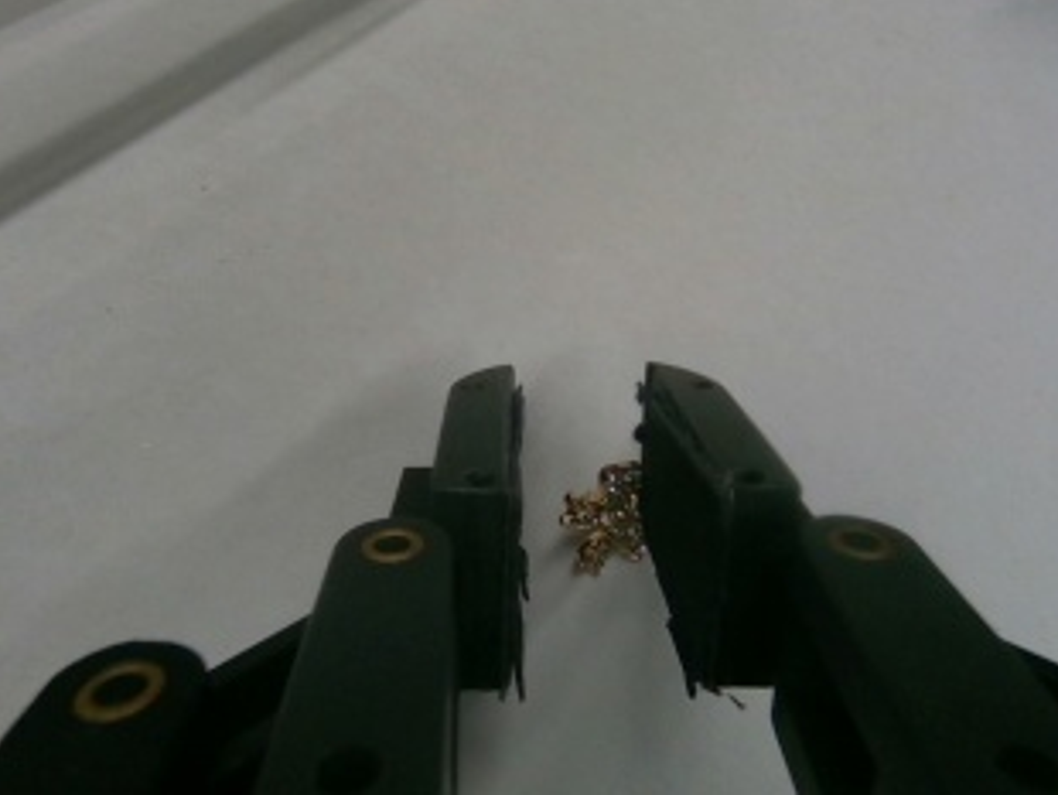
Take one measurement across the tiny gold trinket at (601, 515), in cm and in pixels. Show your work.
Real size ≈ 1.4 cm
Opposite edges: (599, 473), (604, 565)
Size in pixels = √((604 − 599)² + (565 − 473)²) = 92 px
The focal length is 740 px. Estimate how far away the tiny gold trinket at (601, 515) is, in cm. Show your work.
Depth = focal length × real size ÷ size in pixels = 740 × 1.4 ÷ 92 = 11.3 cm
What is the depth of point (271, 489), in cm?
11.0
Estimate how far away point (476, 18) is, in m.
0.159
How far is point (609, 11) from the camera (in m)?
0.166
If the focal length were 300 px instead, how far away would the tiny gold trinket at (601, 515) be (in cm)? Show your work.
Depth = focal length × real size ÷ size in pixels = 300 × 1.4 ÷ 92 = 4.6 cm
